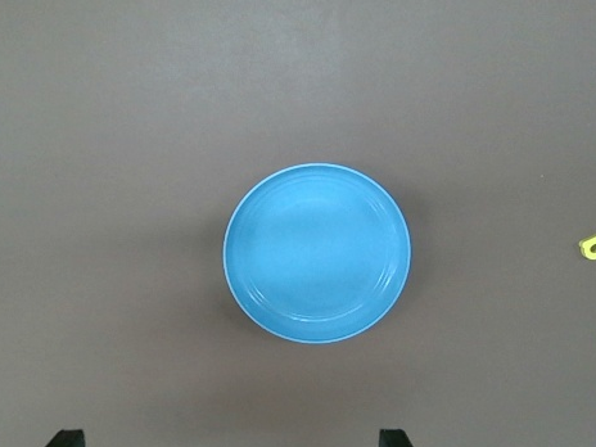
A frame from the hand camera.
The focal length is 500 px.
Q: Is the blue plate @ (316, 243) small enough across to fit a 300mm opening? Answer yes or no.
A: Yes.
